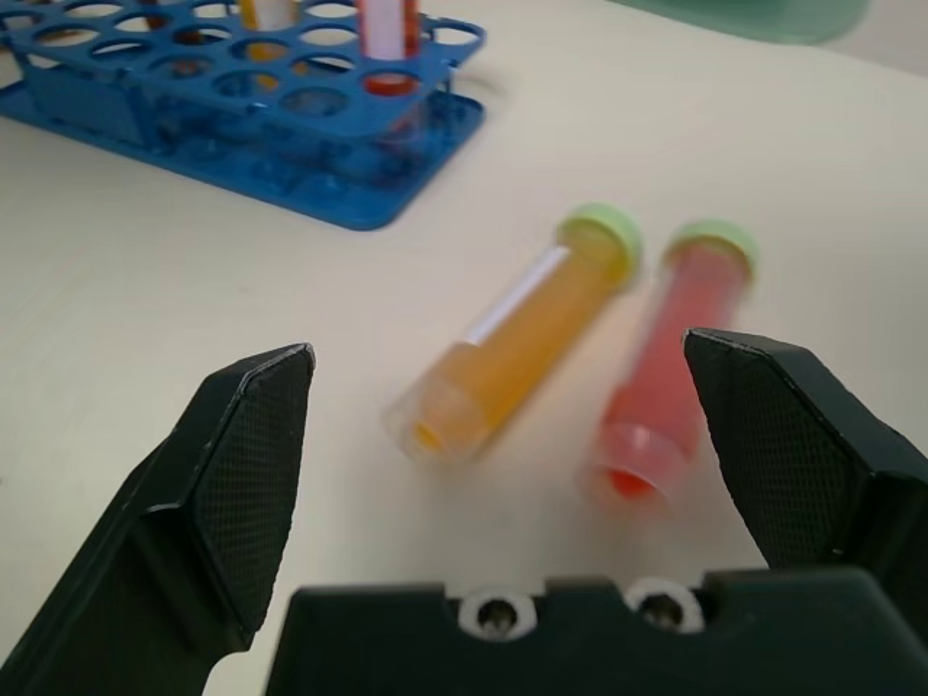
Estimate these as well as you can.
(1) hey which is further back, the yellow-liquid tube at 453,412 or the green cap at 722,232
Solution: That's the green cap.
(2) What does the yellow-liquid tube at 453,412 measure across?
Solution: I'd say 2.8 cm.
